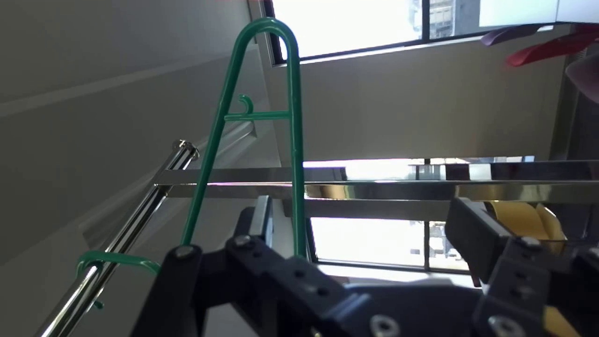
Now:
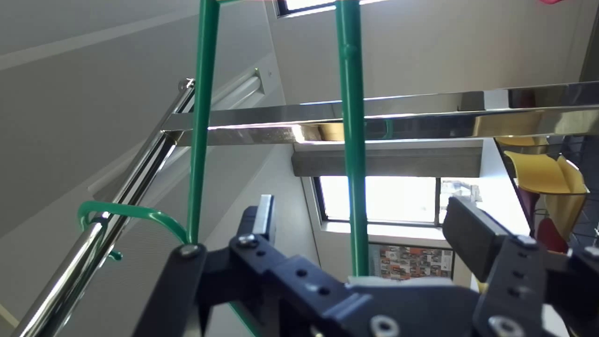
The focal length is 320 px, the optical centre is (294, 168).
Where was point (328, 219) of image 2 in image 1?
[318, 261]
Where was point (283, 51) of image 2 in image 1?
[276, 96]
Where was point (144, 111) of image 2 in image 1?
[140, 152]
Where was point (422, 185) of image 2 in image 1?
[412, 228]
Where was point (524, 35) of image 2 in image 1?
[500, 90]
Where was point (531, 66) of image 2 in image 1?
[508, 118]
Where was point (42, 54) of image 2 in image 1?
[48, 100]
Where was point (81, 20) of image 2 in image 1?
[88, 70]
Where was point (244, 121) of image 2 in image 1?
[223, 180]
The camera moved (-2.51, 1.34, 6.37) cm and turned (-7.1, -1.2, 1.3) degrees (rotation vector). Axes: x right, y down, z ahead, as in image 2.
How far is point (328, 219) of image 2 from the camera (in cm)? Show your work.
Same point in image 1: (318, 261)
Lens distortion: small
Corrected for the turn = (318, 261) rotated by (7.1, 1.2, -1.3) degrees = (326, 219)
Parallax in x = 326 − 328 = -2 px, too small to triangulate
Depth ≈ 492.3 cm
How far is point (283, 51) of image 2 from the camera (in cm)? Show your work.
Same point in image 1: (276, 96)
Lens distortion: small
Corrected for the turn = (276, 96) rotated by (7.1, 1.2, -1.3) degrees = (280, 53)
Parallax in x = 280 − 283 = -3 px, too small to triangulate
Depth ≈ 348.0 cm
